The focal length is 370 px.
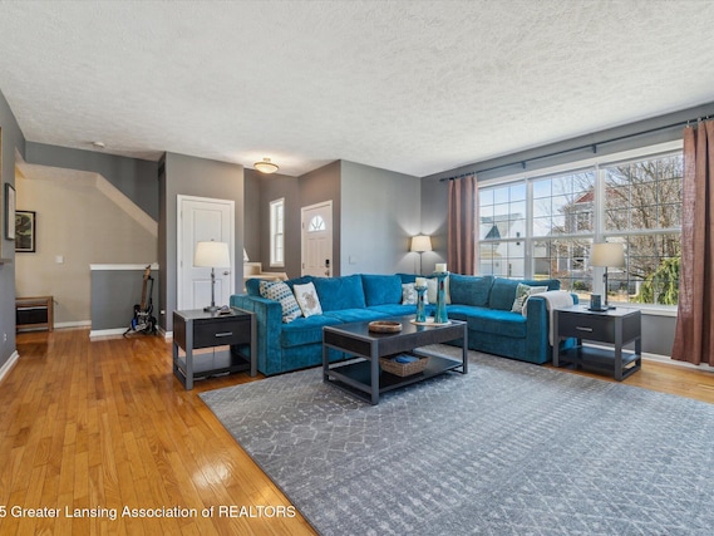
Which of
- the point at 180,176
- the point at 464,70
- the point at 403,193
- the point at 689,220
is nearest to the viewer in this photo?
the point at 464,70

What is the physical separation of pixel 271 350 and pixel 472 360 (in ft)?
6.94

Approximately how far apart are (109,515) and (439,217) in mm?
5705

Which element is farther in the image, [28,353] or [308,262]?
[308,262]

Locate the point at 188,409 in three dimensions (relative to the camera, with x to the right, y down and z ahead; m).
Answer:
(-1.22, 1.03, 2.75)

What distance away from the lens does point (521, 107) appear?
3670mm

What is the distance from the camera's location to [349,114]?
3947 millimetres

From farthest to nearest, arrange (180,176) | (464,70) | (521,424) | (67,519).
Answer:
(180,176)
(464,70)
(521,424)
(67,519)

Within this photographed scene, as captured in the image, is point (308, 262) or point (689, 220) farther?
point (308, 262)

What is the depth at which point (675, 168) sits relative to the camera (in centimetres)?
391

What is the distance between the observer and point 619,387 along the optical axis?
3091 mm

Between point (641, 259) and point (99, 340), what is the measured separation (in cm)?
705

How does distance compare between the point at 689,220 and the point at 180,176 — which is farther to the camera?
the point at 180,176

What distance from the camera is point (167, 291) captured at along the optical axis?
5.38 metres

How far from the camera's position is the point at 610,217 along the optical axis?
14.4 feet

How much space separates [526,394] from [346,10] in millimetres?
3058

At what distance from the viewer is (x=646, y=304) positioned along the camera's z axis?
4.10 m

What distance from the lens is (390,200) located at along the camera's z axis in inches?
250

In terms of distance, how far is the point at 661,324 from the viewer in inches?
153

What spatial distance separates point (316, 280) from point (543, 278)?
3179 millimetres

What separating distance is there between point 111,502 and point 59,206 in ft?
20.7

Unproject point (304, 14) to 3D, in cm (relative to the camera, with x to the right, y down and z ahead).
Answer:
(-33, -160, 234)

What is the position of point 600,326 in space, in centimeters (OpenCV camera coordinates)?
(234, 57, 345)
